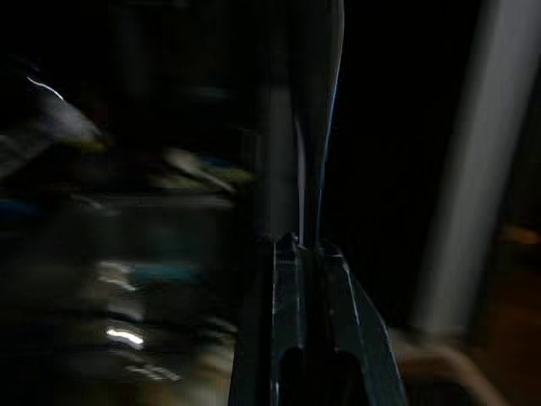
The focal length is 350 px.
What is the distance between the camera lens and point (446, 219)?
906 millimetres

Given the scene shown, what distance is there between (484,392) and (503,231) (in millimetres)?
410

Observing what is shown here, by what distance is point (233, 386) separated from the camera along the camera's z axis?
6.8 cm

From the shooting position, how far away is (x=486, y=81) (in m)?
0.827

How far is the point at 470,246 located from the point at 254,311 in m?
1.005

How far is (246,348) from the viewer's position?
73 mm

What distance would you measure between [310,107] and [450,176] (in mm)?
917

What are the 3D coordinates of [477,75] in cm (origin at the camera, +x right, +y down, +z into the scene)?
(51.0, -31.1, 83.4)

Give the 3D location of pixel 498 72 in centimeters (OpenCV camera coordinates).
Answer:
(55.5, -31.4, 82.2)

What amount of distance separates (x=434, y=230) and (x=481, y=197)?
0.145m

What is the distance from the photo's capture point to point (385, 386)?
62 mm

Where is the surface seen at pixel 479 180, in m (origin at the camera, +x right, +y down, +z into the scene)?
(0.539, -0.052, 0.871)

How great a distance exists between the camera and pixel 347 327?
0.071 meters

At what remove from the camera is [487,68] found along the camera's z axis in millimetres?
823

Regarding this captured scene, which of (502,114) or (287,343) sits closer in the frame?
(287,343)

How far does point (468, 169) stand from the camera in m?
0.866

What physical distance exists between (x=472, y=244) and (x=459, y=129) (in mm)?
311

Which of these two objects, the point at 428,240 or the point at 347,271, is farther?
the point at 428,240

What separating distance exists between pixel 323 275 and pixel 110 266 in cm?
70.0

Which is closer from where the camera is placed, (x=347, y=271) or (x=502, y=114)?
(x=347, y=271)

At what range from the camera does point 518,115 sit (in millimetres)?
839
